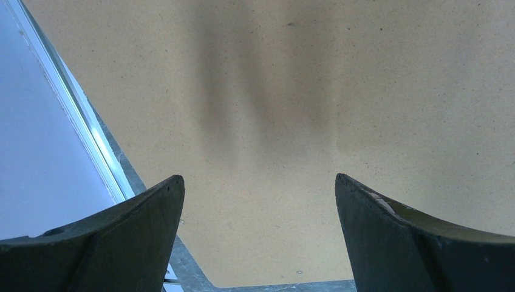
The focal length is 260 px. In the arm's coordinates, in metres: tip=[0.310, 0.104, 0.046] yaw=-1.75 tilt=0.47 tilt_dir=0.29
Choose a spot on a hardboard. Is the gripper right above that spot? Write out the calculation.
Hardboard: at (262, 95)
Where the gripper would land: (269, 151)
Offset right in the image ≈ -0.005 m
Offset up in the image ≈ 0.039 m
Image right, in the arm's axes = (cos(yaw), sin(yaw)) = (cos(-1.75), sin(-1.75)) = (-0.178, -0.984)
Image up, in the arm's axes = (-sin(yaw), cos(yaw)) = (0.984, -0.178)
Move = offset right × image right + offset up × image up = -0.005 × (-0.178, -0.984) + 0.039 × (0.984, -0.178) = (0.039, -0.002) m
Target = tip + move = (0.310, 0.104) + (0.039, -0.002) = (0.349, 0.102) m
Length of the move = √(0.039² + (-0.002)²) = 0.039 m
Lined up (within 0.02 m)? 0.039 ≥ 0.02, so no
